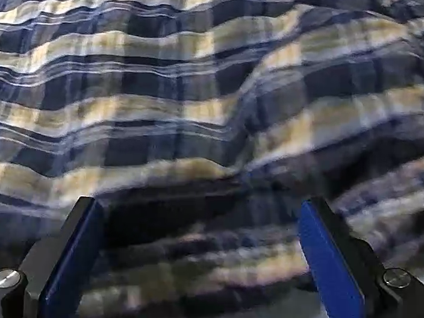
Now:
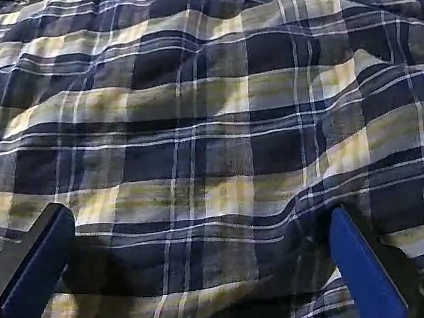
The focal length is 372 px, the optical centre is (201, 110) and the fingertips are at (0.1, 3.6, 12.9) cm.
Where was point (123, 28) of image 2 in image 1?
out of view
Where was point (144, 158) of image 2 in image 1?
[137, 82]
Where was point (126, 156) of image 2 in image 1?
[120, 81]
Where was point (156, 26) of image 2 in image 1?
out of view
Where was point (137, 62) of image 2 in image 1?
[131, 16]
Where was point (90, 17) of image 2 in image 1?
out of view
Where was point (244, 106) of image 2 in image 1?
[210, 51]
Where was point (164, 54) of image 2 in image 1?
[150, 19]
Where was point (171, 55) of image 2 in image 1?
[156, 19]
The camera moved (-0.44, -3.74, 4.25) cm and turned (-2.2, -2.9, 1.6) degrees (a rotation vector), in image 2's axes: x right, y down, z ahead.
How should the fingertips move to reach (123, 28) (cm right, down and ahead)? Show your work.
In image 1: out of view, so can't triangulate
Estimated depth ≈ 17.6 cm
Right of the camera ≈ -3.8 cm
Down from the camera ≈ -4.0 cm
Offset = (right, down, depth) − fingertips = (-3.8, -4.0, 17.6) − (0.1, 3.6, 12.9) = (-3.9, -7.6, 4.7) cm
If I closed now, would that point be between the fingertips? no
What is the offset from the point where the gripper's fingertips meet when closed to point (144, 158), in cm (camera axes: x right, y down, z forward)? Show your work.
In image 1: (137, 82)
Lens distortion: small
Without the rotation = (137, 82) rotated by (2.2, 2.9, -1.6) degrees = (155, 69)
Shift in y = 69 − 158 = -89 px
Pixels from centre = 69 − 110 = -41 px
Depth = (focal length × move down − pixels from centre × move ahead) ÷ shift = (372 × (-3.74) − (-41) × 4.25) ÷ (-89) = (-1391.28 − (-174.25)) ÷ (-89) = -1217.03 ÷ (-89) = 13.7 cm
Right of the camera = (x − centre x) × depth ÷ focal length = (144 − 201) × 13.7 ÷ 372 = -2.1 cm
Down from the camera = (y − centre y) × depth ÷ focal length = (158 − 110) × 13.7 ÷ 372 = 1.8 cm
Offset = (right, down, depth) − fingertips = (-2.1, 1.8, 13.7) − (0.1, 3.6, 12.9) = (-2.2, -1.8, 0.8) cm
If I closed now, would that point be between the fingertips? maybe
